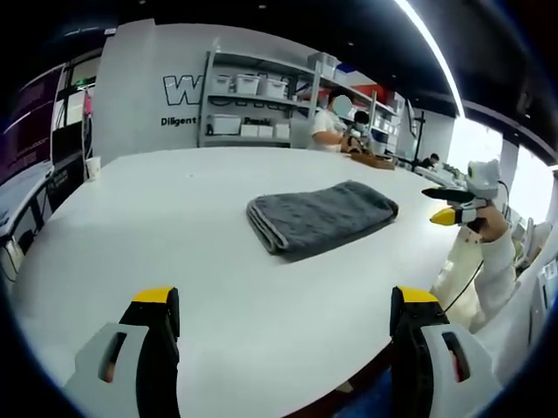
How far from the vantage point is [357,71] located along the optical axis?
3.260 meters

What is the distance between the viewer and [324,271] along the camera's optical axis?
0.805 feet

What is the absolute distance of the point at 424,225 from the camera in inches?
16.70

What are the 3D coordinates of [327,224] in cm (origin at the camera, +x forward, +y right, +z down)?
(31.5, 7.9, 2.7)

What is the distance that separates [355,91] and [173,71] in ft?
9.909

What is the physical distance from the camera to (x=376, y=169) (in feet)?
3.791

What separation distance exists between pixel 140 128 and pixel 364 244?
2.879 meters

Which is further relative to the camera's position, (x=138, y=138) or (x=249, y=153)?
(x=138, y=138)

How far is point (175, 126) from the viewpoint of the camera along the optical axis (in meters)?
2.150

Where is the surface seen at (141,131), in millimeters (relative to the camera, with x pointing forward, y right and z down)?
(1858, -1973, -1093)

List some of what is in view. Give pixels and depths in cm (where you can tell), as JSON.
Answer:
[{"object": "folded grey towel", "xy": [319, 218], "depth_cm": 33.1}, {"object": "white table", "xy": [157, 225], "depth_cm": 27.8}, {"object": "white cup", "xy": [92, 165]}]

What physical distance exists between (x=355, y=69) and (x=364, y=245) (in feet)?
15.489

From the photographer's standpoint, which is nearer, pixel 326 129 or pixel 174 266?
pixel 174 266

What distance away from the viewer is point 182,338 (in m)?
0.126

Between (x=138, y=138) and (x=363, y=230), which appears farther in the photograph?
(x=138, y=138)

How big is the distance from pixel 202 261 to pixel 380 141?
16.637 feet

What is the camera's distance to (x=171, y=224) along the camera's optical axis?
0.292 meters

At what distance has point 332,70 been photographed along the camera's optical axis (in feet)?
7.598
